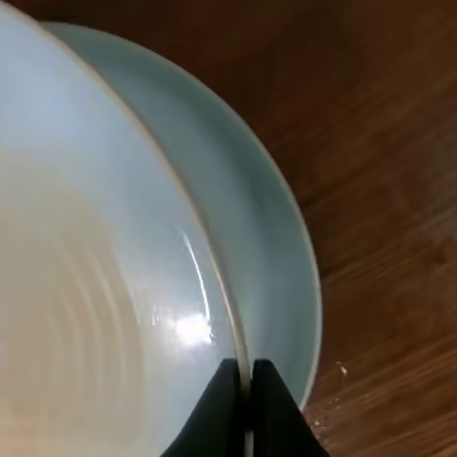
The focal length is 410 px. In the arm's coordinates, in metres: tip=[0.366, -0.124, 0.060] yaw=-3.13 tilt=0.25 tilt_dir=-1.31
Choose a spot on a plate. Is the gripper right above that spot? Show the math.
Plate: pixel (282, 251)
Spot straight below the gripper: (256, 291)
Gap right in the image ≈ 0.009 m
Gap up in the image ≈ 0.015 m
Image right, in the arm's axes = (cos(yaw), sin(yaw)) = (cos(-3.13), sin(-3.13)) = (-1.000, -0.012)
Image up, in the arm's axes = (-sin(yaw), cos(yaw)) = (0.012, -1.000)
Move = gap right × image right + gap up × image up = 0.009 × (-1.000, -0.012) + 0.015 × (0.012, -1.000) = (-0.009, -0.015) m
New position = tip + move = (0.366, -0.124) + (-0.009, -0.015) = (0.357, -0.139) m
Length of the move = √((-0.009)² + (-0.015)²) = 0.017 m
Lined up (within 0.02 m)? 0.017 < 0.02, so yes
